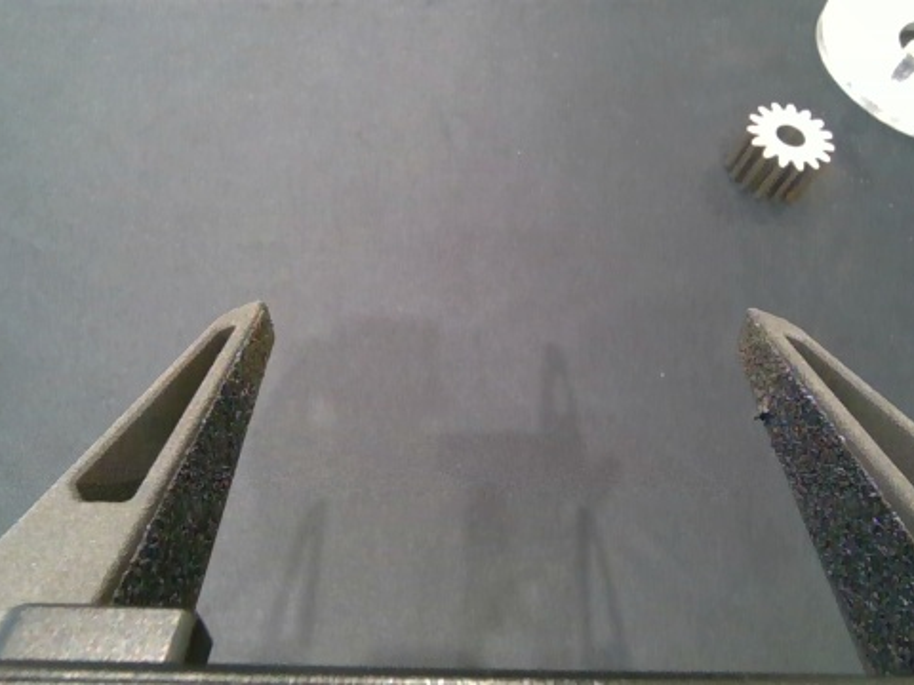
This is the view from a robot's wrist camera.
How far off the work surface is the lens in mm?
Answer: The camera is 236 millimetres above the work surface.
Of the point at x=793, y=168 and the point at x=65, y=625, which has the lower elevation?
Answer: The one that's lower is the point at x=793, y=168.
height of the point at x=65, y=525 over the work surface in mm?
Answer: Measured up from the work surface, the point at x=65, y=525 is at 159 millimetres.
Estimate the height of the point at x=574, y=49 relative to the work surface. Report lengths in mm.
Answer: Measured up from the work surface, the point at x=574, y=49 is at 0 millimetres.
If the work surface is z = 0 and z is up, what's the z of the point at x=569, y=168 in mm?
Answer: The point at x=569, y=168 is 0 millimetres above the work surface.
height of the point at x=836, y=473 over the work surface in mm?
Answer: The point at x=836, y=473 is 150 millimetres above the work surface.
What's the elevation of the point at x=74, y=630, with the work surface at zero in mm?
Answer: The point at x=74, y=630 is 167 millimetres above the work surface.
